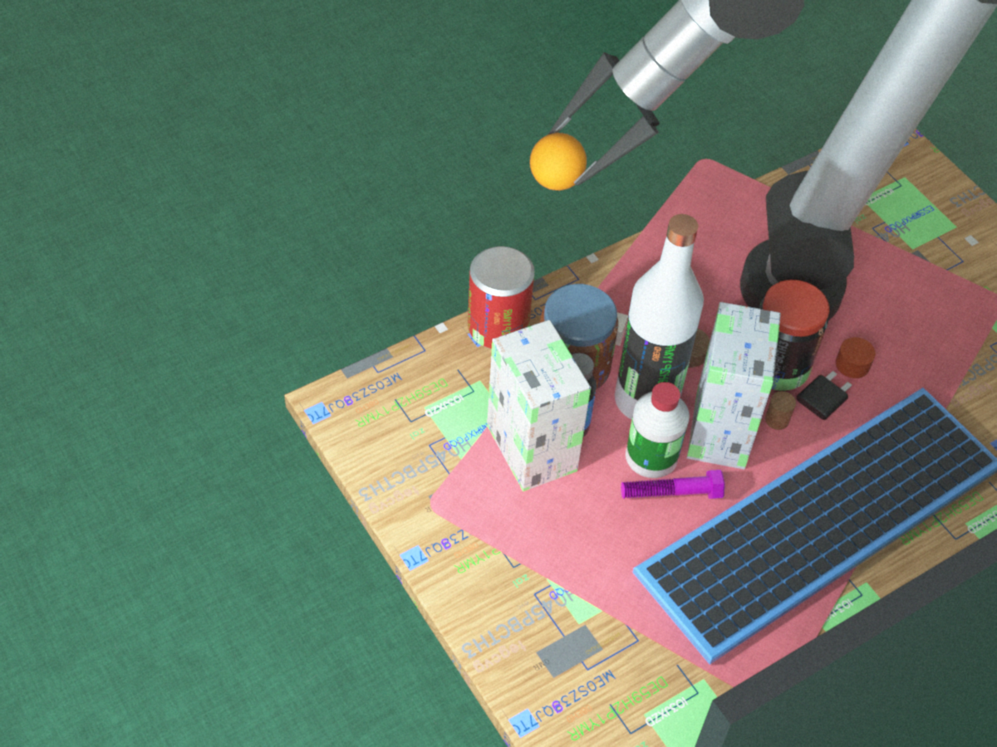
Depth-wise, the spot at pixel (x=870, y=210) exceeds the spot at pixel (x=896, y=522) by 0.30 meters.
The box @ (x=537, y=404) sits 1.55 meters from the camera.
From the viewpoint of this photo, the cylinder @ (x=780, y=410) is 1.71 meters away.
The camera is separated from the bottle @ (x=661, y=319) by 1.59 meters.
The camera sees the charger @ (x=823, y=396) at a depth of 1.76 meters.
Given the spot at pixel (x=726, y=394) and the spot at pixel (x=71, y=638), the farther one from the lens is the spot at pixel (x=71, y=638).
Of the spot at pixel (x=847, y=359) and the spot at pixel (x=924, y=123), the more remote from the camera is the spot at pixel (x=924, y=123).
